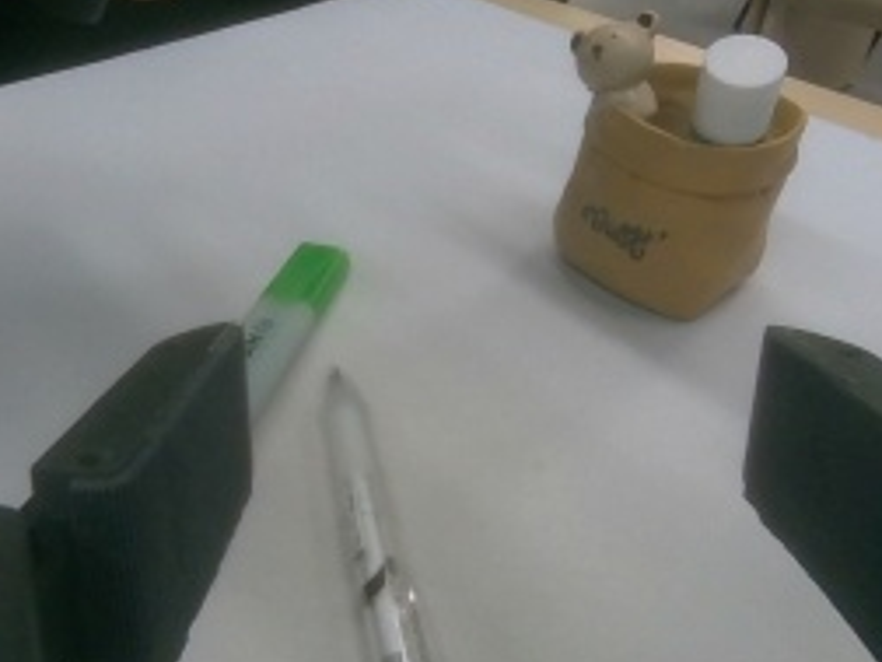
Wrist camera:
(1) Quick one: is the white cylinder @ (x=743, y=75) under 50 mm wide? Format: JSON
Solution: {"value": true}
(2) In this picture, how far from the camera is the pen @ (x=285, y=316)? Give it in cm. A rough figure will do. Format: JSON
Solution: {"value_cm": 28}
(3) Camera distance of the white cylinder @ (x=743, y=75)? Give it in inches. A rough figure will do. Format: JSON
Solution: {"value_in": 9}
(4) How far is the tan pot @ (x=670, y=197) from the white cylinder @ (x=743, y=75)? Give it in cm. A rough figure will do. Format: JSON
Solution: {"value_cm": 5}
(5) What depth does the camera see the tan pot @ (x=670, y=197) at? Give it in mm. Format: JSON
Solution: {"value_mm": 273}
